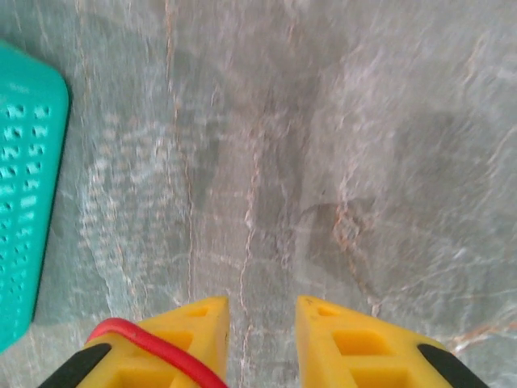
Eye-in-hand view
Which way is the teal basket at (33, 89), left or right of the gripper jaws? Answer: left
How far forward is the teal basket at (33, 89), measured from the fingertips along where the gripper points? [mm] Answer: 91
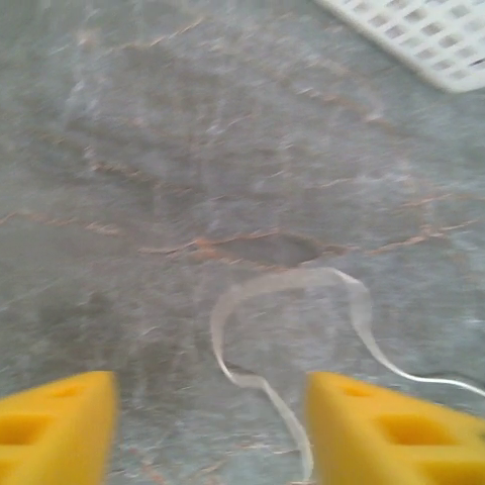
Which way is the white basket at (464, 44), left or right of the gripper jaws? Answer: right
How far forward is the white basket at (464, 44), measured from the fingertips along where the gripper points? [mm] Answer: 142
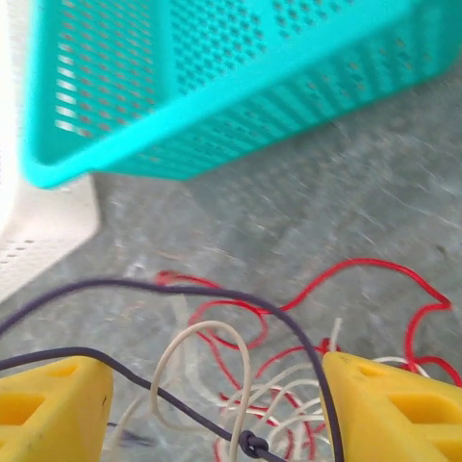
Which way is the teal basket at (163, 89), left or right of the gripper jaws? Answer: left
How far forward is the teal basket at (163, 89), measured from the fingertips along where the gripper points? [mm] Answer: 258
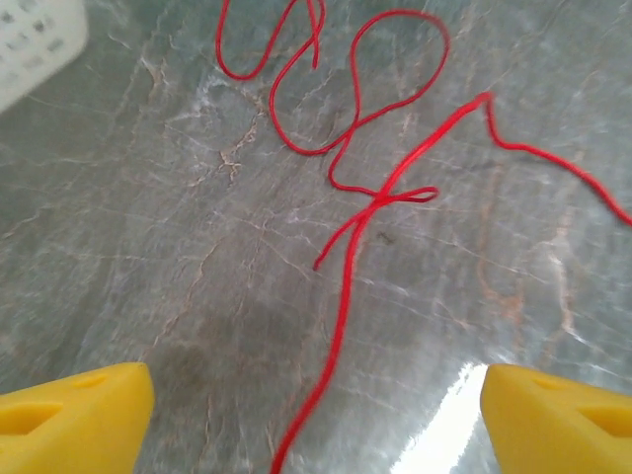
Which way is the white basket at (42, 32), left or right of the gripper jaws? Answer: left
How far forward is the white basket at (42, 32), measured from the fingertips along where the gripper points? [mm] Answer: 81
